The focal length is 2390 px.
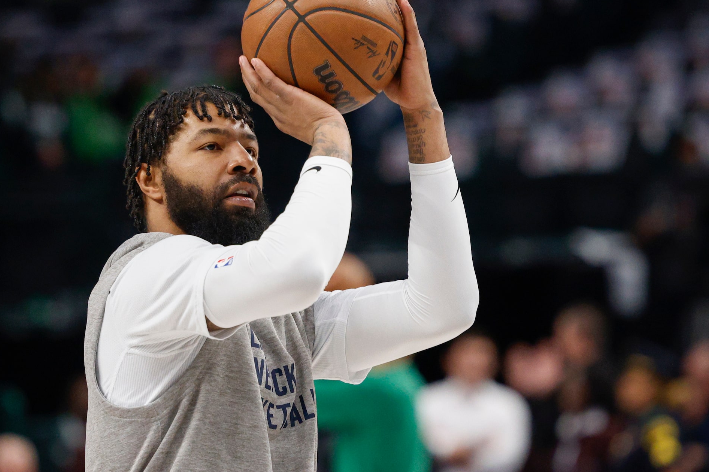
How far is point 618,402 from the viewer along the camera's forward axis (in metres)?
14.2

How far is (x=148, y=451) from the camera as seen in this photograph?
163 inches

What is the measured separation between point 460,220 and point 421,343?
28 centimetres

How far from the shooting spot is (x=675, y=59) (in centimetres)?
2273

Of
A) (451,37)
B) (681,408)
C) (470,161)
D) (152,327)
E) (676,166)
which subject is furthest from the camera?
(451,37)

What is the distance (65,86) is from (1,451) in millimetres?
7989

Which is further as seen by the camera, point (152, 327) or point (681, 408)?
point (681, 408)

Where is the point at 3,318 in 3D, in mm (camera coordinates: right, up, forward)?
(-2646, -619, 17960)

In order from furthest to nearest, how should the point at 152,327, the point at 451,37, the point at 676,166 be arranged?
the point at 451,37 → the point at 676,166 → the point at 152,327

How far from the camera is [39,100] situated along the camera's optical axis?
21.1m

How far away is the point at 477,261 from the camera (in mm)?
16863

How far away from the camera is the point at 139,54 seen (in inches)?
1076

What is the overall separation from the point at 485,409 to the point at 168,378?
994cm

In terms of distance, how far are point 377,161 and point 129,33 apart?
8273 millimetres

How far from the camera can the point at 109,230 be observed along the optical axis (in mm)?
17782

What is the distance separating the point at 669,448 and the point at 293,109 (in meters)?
9.03

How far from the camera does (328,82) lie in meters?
4.85

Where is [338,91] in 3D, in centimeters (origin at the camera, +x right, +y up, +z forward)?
(-3, 29, 488)

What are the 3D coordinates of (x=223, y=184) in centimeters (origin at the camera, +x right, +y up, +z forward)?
(-25, 10, 462)

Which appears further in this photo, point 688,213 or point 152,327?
point 688,213

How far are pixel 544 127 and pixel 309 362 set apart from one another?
16562 mm

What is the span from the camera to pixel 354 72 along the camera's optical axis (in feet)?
16.0

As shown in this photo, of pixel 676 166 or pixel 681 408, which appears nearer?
pixel 681 408
